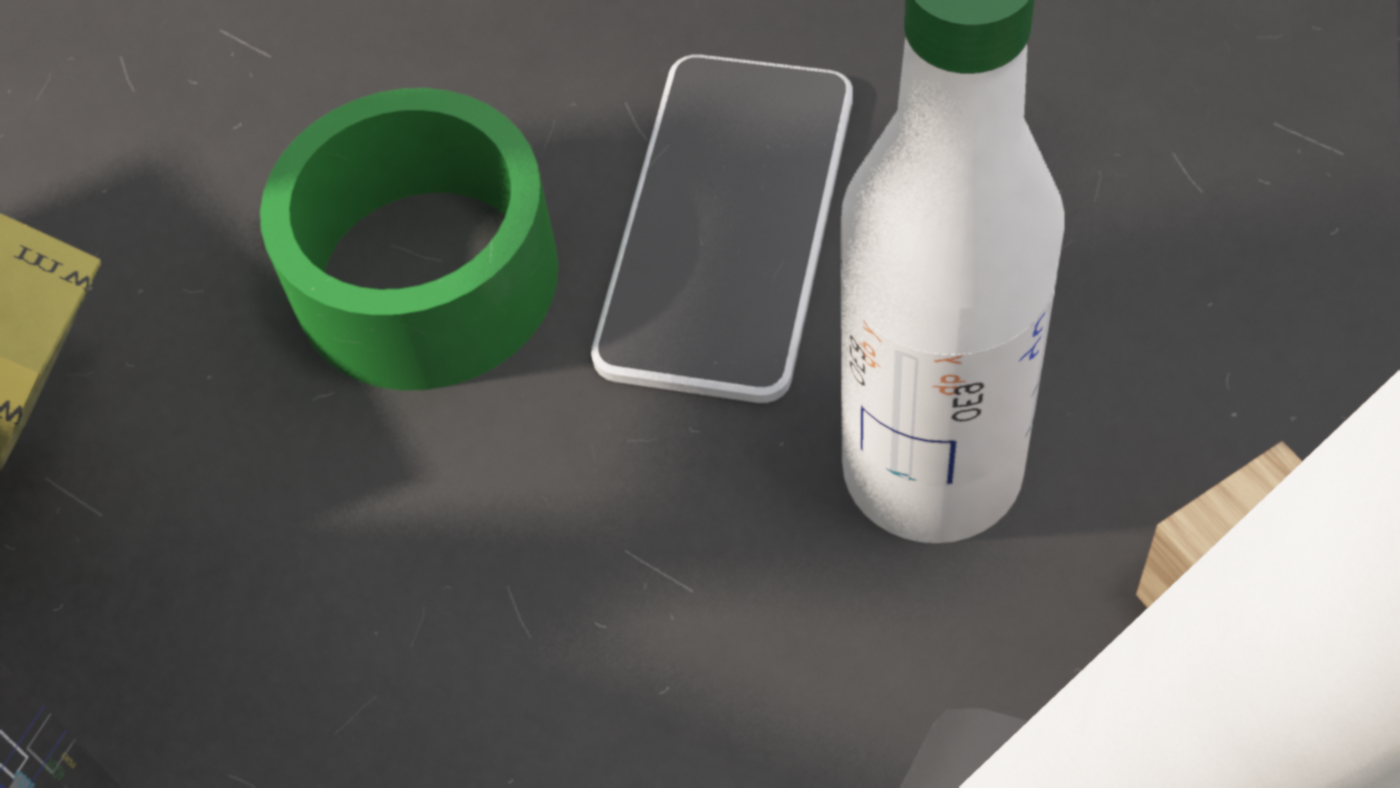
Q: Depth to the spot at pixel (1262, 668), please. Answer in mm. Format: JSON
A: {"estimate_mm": 260}
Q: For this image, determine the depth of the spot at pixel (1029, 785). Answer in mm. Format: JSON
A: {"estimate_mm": 358}
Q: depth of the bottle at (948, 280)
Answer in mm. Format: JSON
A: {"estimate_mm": 498}
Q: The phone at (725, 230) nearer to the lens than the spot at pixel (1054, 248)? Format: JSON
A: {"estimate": false}
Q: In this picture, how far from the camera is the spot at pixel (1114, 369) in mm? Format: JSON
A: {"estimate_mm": 651}
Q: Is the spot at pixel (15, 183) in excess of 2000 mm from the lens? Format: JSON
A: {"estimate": false}
